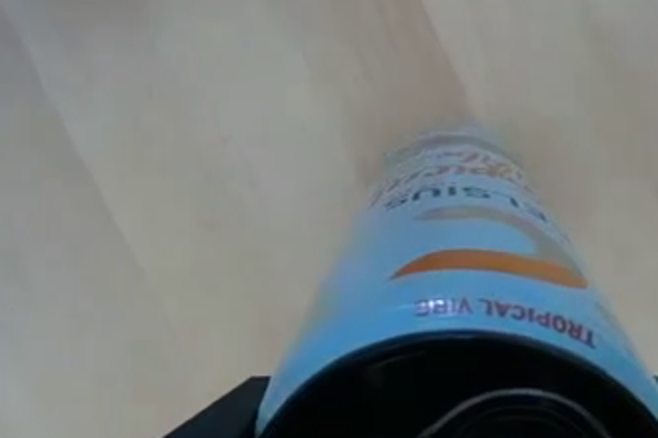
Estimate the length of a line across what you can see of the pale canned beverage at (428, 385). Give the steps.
Actual span ≈ 4.5 cm
Endpoints: (271, 385), (657, 385)
Span in pixels = 657 - 271 = 386 px
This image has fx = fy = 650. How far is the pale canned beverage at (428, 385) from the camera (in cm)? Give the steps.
Depth = focal length · actual span / span in pixels = 650 · 4.5 / 386 = 7.6 cm
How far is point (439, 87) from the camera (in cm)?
22.8
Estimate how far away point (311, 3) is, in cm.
22.7
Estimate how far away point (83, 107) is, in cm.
24.4
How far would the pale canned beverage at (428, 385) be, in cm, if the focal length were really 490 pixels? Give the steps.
Depth = focal length · actual span / span in pixels = 490 · 4.5 / 386 = 5.7 cm
